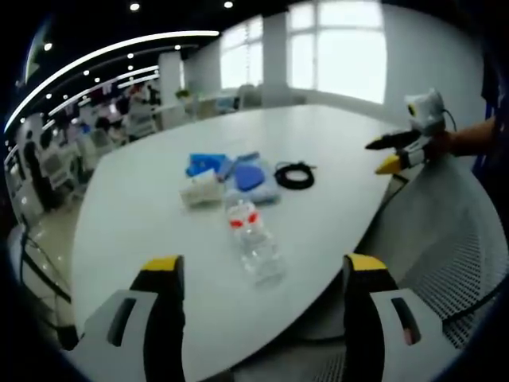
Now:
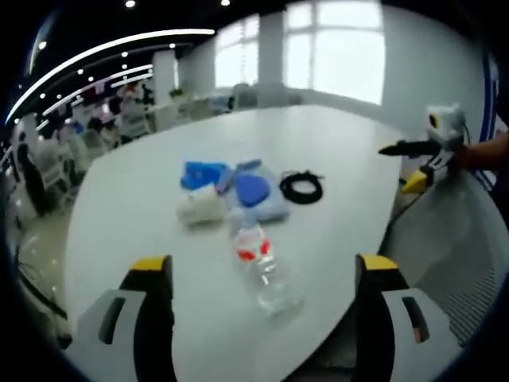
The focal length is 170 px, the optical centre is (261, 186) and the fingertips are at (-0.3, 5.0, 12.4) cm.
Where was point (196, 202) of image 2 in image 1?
[199, 185]
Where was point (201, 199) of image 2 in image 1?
[203, 183]
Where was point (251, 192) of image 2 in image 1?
[248, 179]
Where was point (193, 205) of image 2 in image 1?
[196, 188]
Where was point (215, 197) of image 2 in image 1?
[215, 183]
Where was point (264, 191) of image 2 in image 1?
[260, 178]
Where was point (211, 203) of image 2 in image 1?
[212, 187]
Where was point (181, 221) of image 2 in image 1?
[185, 202]
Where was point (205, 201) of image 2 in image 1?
[207, 185]
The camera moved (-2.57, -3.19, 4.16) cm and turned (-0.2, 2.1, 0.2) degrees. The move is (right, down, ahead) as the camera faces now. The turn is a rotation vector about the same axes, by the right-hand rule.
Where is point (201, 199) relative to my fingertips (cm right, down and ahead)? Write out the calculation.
Match in image 1: (203, 183)
Lens distortion: too large to triangulate
Depth by eye ≈ 28.0 cm
Right of the camera ≈ -10.4 cm
Down from the camera ≈ 2.2 cm
From the fingertips = (right, down, depth) - fingertips = (-10.4, 2.2, 28.0) - (-0.3, 5.0, 12.4) = (-10.1, -2.8, 15.6) cm
Between the fingers? no
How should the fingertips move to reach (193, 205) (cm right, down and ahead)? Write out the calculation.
Match in image 1: (196, 188)
Lens distortion: too large to triangulate
Depth by eye ≈ 27.6 cm
Right of the camera ≈ -11.8 cm
Down from the camera ≈ 3.3 cm
From the fingertips = (right, down, depth) - fingertips = (-11.8, 3.3, 27.6) - (-0.3, 5.0, 12.4) = (-11.5, -1.7, 15.2) cm
Between the fingers? no
